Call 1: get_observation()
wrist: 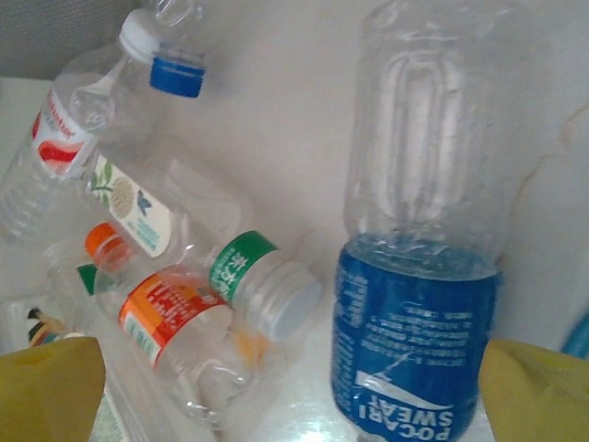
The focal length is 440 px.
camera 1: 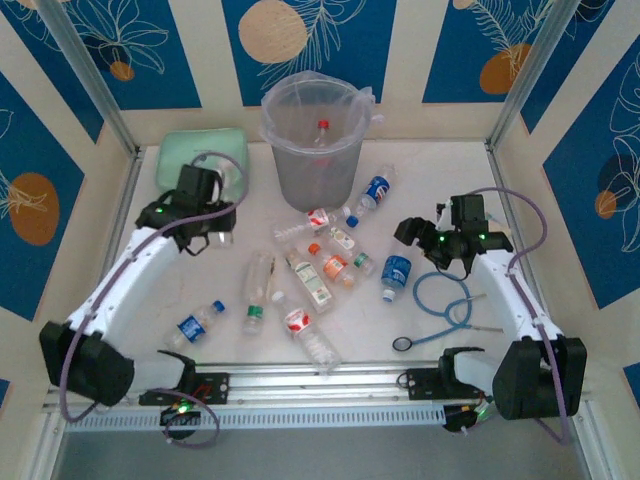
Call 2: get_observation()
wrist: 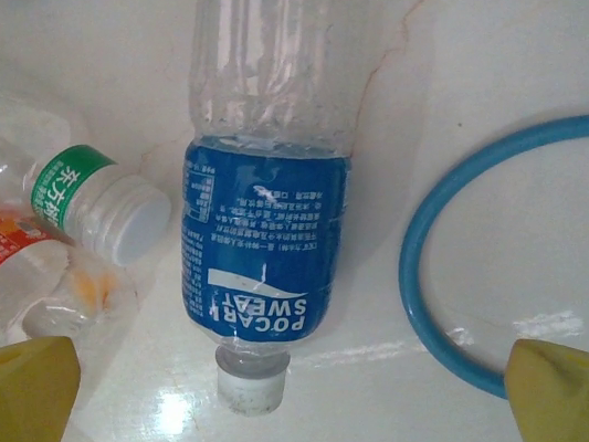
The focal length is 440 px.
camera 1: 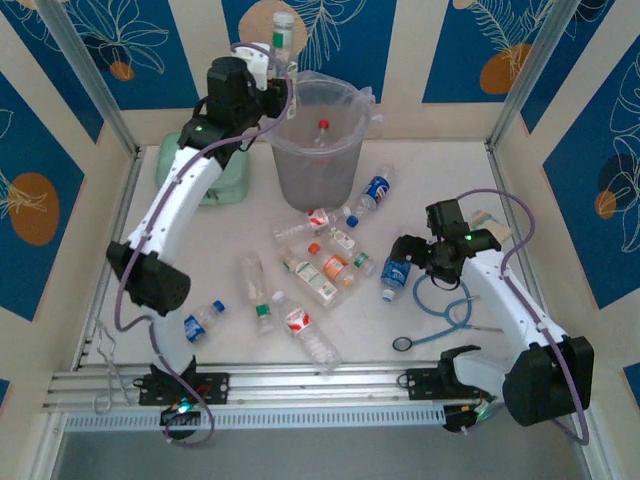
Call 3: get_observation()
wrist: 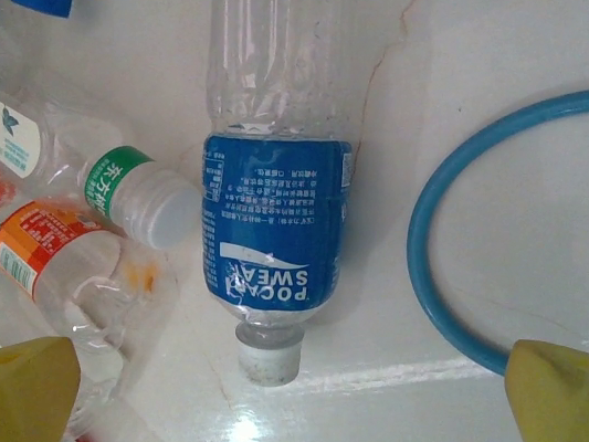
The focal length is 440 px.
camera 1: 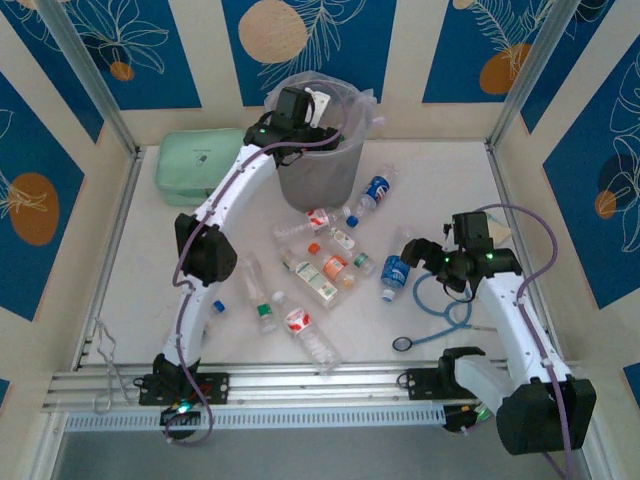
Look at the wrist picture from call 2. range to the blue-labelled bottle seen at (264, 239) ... 5.7 in
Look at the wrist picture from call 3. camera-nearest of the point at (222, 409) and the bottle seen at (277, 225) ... the bottle seen at (277, 225)
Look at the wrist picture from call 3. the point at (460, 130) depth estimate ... 7.2 in
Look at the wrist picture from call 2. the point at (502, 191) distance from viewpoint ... 6.9 in
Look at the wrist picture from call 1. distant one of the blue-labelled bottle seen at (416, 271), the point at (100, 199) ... the point at (100, 199)
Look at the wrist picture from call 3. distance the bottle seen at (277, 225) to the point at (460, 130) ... 3.5 in
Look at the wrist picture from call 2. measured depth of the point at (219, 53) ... 5.5 in
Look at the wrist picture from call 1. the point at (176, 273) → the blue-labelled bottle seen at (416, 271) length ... 5.3 in
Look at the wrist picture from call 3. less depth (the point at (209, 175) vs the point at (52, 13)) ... the point at (209, 175)
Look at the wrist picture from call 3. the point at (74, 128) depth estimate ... 8.5 in
